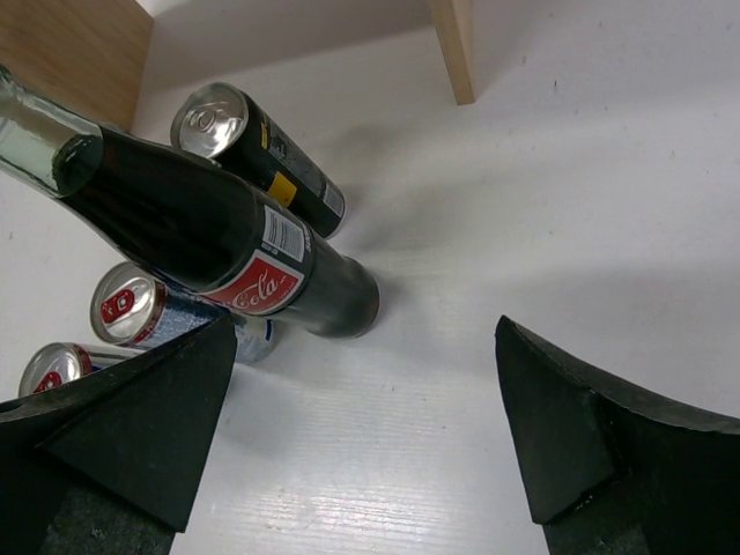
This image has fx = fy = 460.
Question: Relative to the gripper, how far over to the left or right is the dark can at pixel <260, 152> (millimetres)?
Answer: Left by 67 millimetres

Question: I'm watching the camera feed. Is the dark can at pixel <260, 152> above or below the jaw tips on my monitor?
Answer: Above

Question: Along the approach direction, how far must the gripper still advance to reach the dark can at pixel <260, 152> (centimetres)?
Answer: Approx. 15.0 centimetres

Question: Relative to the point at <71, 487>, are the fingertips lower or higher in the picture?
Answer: Higher

